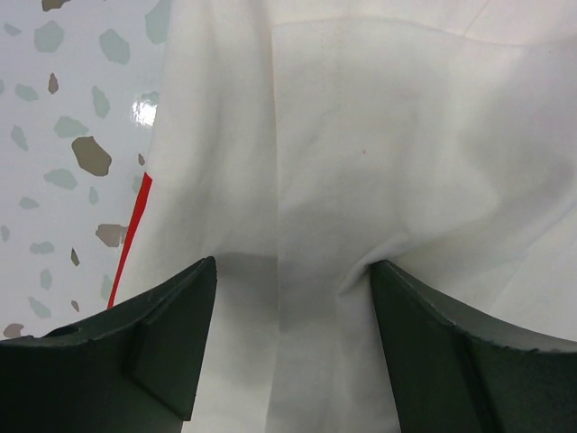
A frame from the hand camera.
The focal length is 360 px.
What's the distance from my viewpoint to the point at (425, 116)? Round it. 13 cm
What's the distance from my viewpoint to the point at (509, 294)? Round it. 14 cm
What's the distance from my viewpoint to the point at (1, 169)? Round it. 17 cm
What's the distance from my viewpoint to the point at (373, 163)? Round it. 14 cm
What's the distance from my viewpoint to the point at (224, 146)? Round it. 15 cm
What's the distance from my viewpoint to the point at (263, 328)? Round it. 16 cm
